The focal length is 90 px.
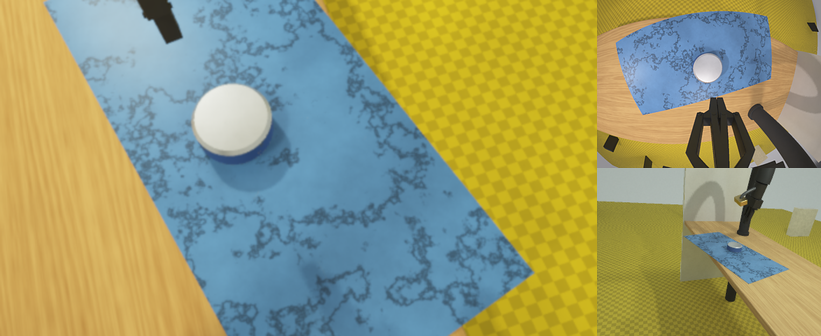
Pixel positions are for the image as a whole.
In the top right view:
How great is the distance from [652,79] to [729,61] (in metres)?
0.26

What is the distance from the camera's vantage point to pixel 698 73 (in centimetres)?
24.6

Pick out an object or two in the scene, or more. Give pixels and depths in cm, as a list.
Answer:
- can [707,67]: 24.7 cm

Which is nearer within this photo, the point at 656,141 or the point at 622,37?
the point at 622,37

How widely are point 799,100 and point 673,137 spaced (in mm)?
771

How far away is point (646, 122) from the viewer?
29.9cm

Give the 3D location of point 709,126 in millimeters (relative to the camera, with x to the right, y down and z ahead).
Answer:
(3, 189, 378)

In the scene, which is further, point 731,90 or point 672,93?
point 731,90

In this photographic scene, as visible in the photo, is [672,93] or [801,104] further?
[801,104]

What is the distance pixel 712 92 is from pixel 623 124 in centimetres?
45.1

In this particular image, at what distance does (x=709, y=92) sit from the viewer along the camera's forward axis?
31.6 cm

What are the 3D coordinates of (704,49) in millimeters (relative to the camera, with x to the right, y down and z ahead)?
(-14, -102, 260)

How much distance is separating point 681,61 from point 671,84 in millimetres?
80

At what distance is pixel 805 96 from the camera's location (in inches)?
13.32

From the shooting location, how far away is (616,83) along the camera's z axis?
0.21 m

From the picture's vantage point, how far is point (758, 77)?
345mm

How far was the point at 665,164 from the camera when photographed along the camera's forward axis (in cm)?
145.1

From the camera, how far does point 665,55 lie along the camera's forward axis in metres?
0.24
